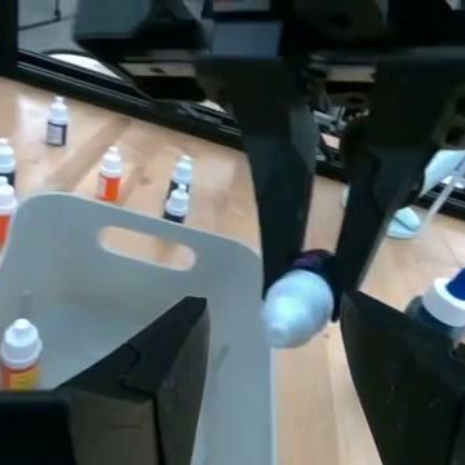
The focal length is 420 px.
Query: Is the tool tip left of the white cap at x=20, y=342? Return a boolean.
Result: false
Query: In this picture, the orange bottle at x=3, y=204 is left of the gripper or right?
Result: My answer: left.
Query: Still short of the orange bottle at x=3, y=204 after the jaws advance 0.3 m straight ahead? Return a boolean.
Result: false
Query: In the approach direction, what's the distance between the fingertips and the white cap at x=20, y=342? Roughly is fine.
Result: 3 in ahead.
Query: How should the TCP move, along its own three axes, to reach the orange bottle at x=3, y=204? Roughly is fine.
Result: Move the gripper 7 in to the left, 1 in down and 7 in forward.
